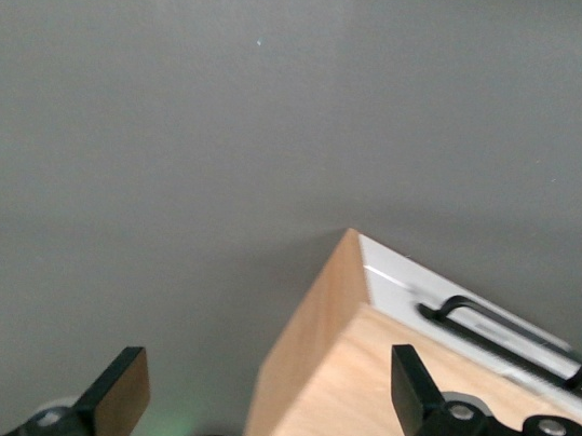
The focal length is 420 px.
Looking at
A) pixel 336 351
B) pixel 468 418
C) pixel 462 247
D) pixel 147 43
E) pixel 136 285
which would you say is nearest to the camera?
pixel 468 418

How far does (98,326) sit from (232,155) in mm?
336

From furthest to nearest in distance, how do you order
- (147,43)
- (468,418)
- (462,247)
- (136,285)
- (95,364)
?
1. (95,364)
2. (136,285)
3. (462,247)
4. (147,43)
5. (468,418)

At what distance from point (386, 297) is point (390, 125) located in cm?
22.4

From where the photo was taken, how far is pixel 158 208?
0.56 metres

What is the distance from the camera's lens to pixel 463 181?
519 millimetres

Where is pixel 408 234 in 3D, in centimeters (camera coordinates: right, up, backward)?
(15.4, -2.2, -54.6)

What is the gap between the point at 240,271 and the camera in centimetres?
58.1

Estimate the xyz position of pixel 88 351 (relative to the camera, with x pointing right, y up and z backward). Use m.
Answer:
(-0.311, -0.204, -0.643)

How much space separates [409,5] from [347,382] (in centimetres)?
40.6

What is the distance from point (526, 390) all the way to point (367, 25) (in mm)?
407

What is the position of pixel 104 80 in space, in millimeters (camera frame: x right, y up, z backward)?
(-232, 171, -518)

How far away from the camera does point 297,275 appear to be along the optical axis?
1.891ft

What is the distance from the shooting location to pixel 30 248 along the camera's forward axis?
59.8 centimetres

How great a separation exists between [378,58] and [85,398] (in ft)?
1.53

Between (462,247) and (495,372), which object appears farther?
(462,247)

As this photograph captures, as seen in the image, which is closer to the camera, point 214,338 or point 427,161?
point 427,161

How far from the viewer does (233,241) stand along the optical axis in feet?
1.86

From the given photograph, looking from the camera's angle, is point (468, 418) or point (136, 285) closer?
point (468, 418)

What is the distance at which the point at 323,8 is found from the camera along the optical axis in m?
0.47

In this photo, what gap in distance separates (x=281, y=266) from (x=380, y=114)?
0.24m

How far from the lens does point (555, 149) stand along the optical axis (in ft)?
1.64

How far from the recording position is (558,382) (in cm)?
40.9
